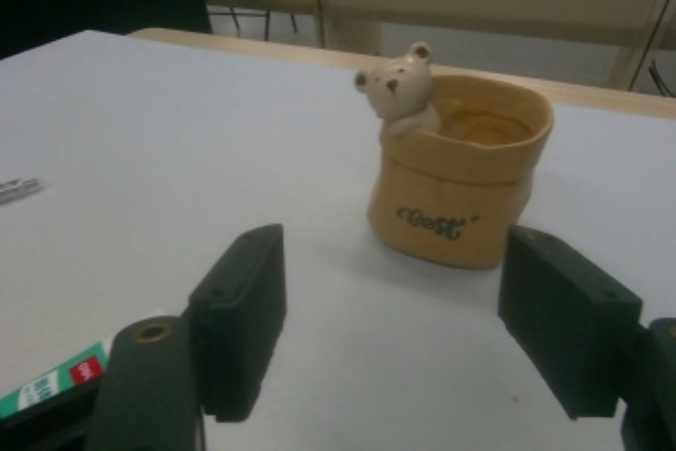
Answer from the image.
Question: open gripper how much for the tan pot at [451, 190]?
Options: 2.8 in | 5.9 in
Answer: 2.8 in

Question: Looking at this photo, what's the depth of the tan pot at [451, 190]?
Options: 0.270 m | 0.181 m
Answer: 0.181 m

